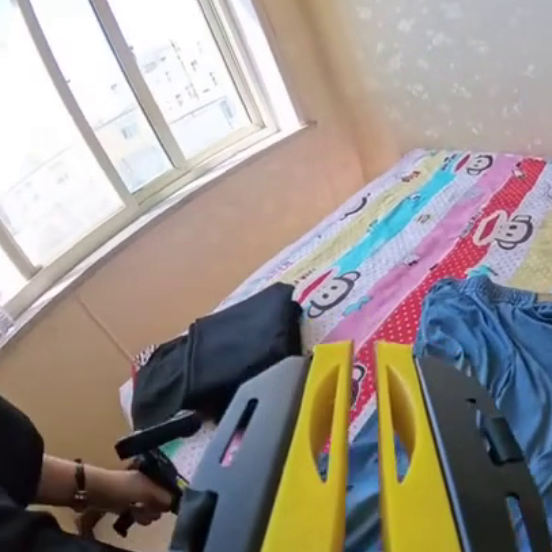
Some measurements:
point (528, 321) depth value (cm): 70
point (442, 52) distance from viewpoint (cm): 143
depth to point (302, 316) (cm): 111
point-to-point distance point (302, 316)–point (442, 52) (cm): 133
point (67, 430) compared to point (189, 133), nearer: point (67, 430)
